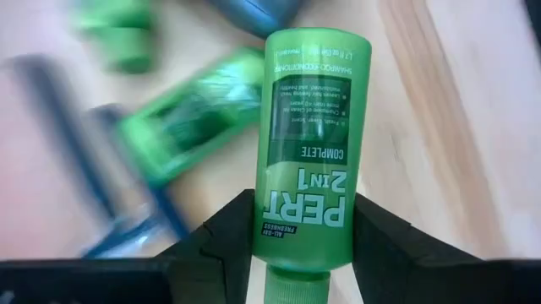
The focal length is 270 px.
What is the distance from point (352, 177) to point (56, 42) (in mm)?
183

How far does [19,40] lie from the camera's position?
0.156 metres

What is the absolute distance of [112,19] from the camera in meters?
0.141

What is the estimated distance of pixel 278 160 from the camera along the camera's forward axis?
8.2 cm

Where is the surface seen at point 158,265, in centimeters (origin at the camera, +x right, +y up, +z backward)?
(-1.5, -1.4, -3.5)

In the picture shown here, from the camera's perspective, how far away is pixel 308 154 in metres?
0.079

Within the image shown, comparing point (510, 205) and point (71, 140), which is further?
point (510, 205)

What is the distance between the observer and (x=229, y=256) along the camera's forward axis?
0.066 metres

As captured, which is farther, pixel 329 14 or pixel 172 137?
pixel 329 14

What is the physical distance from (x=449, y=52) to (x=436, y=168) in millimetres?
77

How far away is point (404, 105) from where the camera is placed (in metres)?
0.178

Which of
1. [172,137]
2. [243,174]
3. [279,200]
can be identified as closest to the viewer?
[279,200]

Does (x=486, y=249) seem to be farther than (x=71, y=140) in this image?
Yes

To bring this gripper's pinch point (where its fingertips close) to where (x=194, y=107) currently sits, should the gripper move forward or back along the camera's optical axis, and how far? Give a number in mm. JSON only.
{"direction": "forward", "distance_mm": 32}

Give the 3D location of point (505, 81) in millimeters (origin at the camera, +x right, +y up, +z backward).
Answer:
(159, 50, -184)

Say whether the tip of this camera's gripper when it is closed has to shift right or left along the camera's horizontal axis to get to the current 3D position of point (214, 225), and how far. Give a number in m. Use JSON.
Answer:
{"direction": "left", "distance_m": 0.026}

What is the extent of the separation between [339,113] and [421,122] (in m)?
0.127

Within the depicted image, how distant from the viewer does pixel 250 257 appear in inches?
3.60

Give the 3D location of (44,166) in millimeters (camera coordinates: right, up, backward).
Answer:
(-133, -7, -158)

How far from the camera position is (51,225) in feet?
0.523

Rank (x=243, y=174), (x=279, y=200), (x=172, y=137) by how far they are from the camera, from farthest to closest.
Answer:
(x=243, y=174) → (x=172, y=137) → (x=279, y=200)

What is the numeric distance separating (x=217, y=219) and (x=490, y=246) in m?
0.202

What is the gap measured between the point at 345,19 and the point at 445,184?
127mm

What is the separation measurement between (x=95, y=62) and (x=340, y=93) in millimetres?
153

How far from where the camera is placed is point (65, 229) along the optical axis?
160mm

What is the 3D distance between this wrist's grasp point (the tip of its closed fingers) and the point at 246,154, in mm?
69

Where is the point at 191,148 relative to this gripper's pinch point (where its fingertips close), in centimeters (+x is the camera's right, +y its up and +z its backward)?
(-5.3, 2.3, -3.4)
